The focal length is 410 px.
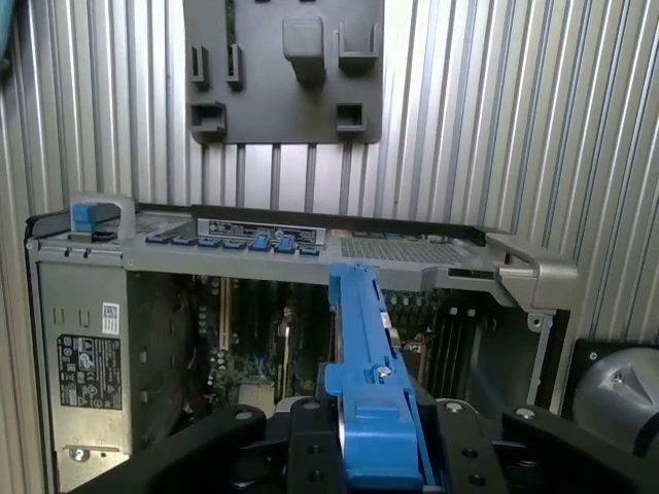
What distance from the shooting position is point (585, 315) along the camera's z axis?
50.1 cm

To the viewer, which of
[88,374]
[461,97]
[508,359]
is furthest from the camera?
[461,97]

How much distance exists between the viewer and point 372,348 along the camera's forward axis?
15.0cm

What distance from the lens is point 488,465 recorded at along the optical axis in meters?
0.09

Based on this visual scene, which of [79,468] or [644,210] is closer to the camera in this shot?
[79,468]

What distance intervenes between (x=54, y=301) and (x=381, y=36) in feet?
1.29

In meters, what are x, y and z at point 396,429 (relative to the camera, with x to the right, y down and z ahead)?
(0.017, 0.045, 0.103)

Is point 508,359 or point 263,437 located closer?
point 263,437

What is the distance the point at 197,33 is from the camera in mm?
419

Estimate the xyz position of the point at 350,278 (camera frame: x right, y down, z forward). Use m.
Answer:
(0.012, 0.014, 0.226)

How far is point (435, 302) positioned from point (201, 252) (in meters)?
0.28

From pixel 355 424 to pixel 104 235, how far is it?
291 mm

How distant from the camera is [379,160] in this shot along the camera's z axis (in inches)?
17.89

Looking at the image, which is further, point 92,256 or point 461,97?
point 461,97

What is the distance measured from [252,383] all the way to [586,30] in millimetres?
549

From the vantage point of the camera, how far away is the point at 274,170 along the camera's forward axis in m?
0.46

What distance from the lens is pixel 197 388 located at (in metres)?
0.45

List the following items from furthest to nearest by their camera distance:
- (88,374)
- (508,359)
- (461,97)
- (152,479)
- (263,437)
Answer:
(461,97)
(508,359)
(88,374)
(263,437)
(152,479)

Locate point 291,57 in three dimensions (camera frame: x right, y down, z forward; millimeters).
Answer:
(-27, -144, 299)

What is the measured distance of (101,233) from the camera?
1.061 ft

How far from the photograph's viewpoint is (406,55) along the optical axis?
1.428 ft

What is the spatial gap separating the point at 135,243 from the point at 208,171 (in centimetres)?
16.3

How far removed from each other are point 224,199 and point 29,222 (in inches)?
7.74
